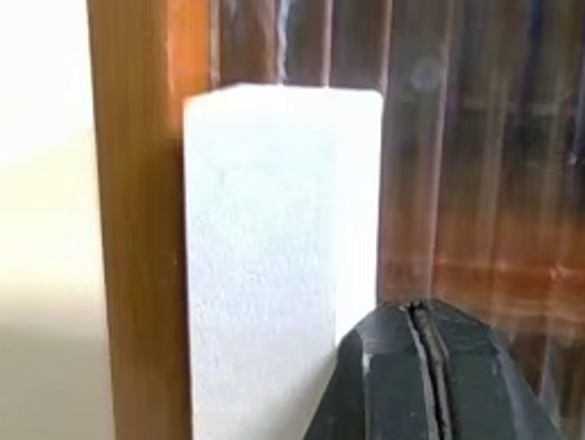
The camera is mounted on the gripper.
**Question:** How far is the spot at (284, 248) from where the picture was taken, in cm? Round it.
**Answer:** 10 centimeters

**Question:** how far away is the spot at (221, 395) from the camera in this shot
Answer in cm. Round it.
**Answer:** 11 centimeters

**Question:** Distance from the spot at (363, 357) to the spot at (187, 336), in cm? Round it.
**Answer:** 3 centimeters

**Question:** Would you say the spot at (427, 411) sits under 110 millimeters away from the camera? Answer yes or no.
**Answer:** yes

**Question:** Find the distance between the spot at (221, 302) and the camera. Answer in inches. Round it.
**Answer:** 4 inches

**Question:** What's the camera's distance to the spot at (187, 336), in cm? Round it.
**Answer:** 11 centimeters

